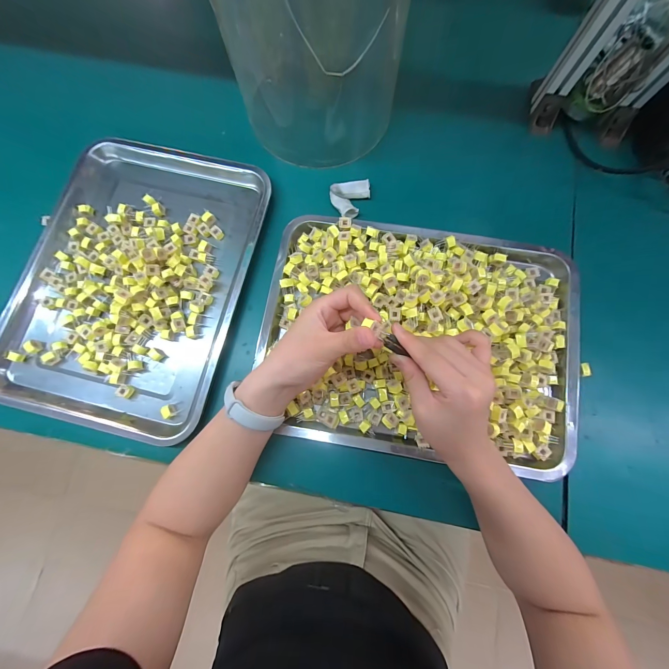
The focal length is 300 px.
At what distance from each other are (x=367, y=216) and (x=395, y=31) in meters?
0.38

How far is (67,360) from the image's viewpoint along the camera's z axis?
0.39m

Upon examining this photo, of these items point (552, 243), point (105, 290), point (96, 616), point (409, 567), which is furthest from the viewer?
point (552, 243)

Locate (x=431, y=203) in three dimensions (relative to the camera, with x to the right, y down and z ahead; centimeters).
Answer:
(22.8, -30.8, 70.7)

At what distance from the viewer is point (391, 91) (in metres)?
0.44

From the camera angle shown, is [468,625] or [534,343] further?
[468,625]

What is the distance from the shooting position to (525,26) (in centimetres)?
58.7

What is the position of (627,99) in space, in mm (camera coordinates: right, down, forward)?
(420, -337, 431)

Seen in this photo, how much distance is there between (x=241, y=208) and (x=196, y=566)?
17.54 inches

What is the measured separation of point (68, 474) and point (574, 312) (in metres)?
2.20

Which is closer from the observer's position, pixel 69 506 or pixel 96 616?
pixel 96 616

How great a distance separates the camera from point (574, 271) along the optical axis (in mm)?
389

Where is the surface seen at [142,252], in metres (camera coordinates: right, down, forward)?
(-0.245, -0.105, 0.385)

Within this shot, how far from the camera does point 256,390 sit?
286 millimetres

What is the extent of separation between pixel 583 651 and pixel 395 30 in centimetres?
69.1

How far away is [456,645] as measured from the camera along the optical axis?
0.43 metres

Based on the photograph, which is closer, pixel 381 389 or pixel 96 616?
pixel 96 616

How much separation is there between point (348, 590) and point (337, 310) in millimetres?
357

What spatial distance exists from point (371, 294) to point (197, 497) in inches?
11.77

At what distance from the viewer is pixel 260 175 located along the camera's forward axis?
1.407 ft

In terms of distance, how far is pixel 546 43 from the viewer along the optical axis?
0.58 metres

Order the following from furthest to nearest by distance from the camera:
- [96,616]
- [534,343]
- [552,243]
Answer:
[552,243] > [534,343] > [96,616]

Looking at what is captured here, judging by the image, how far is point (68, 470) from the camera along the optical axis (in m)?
1.58
